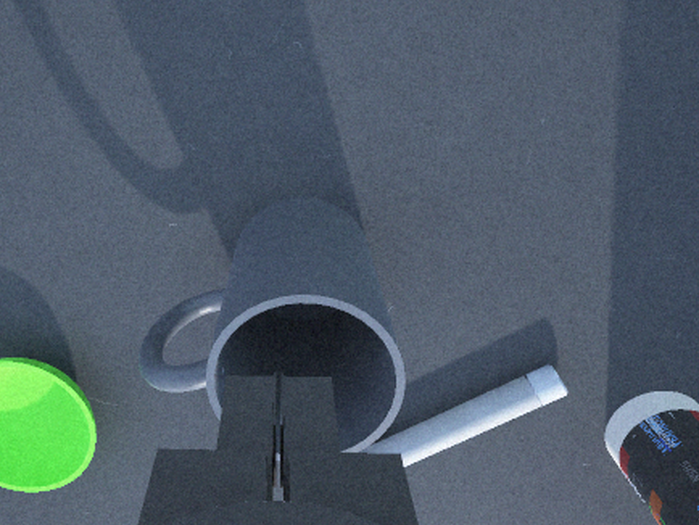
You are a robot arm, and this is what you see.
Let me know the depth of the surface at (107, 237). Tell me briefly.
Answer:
Relative to the camera, the surface at (107, 237) sits at a depth of 11.2 in.
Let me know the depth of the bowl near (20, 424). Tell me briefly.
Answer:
Relative to the camera, the bowl near (20, 424) sits at a depth of 12.6 in.
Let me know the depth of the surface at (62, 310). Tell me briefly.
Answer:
Relative to the camera, the surface at (62, 310) sits at a depth of 11.8 in.
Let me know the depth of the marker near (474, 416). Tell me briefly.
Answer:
Relative to the camera, the marker near (474, 416) sits at a depth of 12.8 in.
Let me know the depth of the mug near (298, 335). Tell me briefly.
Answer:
Relative to the camera, the mug near (298, 335) sits at a depth of 11.5 in.
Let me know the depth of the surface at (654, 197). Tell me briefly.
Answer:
Relative to the camera, the surface at (654, 197) sits at a depth of 11.8 in.
